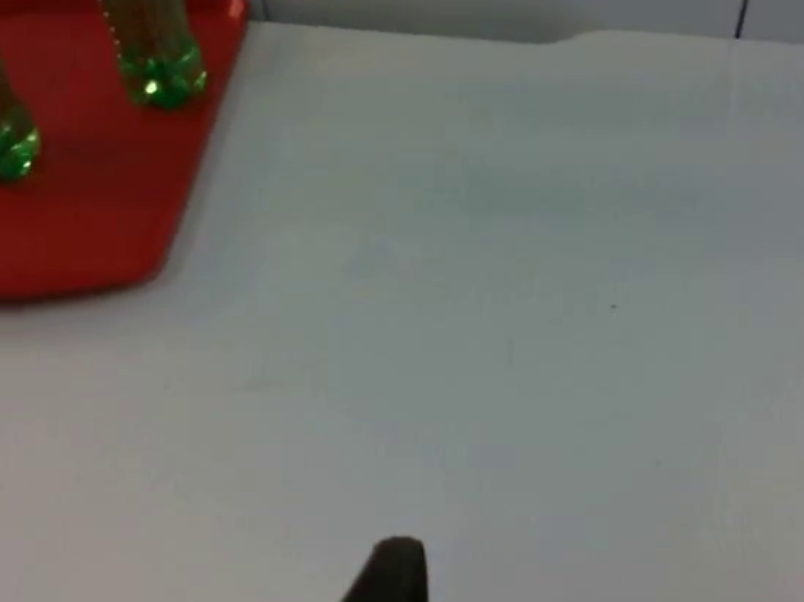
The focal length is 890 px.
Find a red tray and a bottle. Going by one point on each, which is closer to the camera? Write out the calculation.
Red tray: at (90, 224), depth ≈ 58.2 cm
Bottle: at (161, 65), depth ≈ 64.6 cm
Comparison: 58.2 < 64.6
Closer to the camera: red tray
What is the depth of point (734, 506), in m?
0.444
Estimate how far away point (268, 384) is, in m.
0.497
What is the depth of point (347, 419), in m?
0.481
